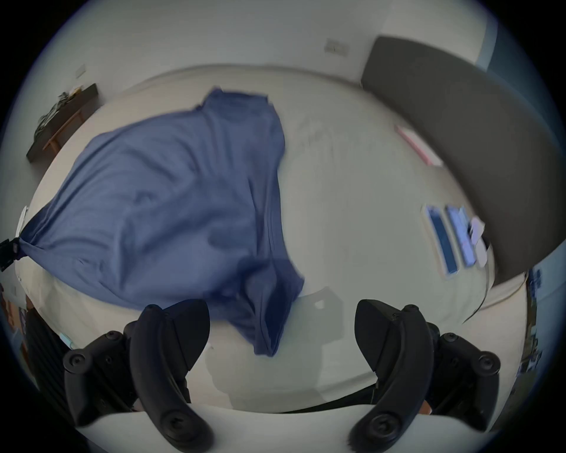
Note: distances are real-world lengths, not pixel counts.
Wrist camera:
The distance of the spot at column 165, row 163 from the spot at column 237, row 287 is about 23.5 centimetres.
Between the spot at column 237, row 287 and the spot at column 165, row 163, the one more in the foreground is the spot at column 237, row 287.
The image puts the spot at column 386, row 189 at a depth of 27.6 centimetres.
The image puts the spot at column 320, row 278 at a depth of 18.2 centimetres.
The z-distance from the camera to the spot at column 265, row 88 is 44.1 centimetres.
Between the spot at column 184, row 118 and the spot at column 320, row 278, the distance is 43.9 centimetres.
From the spot at column 397, row 295 to the spot at column 386, row 189 it is 19.5 centimetres.
In this photo, of the spot at column 397, row 295 and the spot at column 184, row 118, the more distant one is the spot at column 184, row 118.
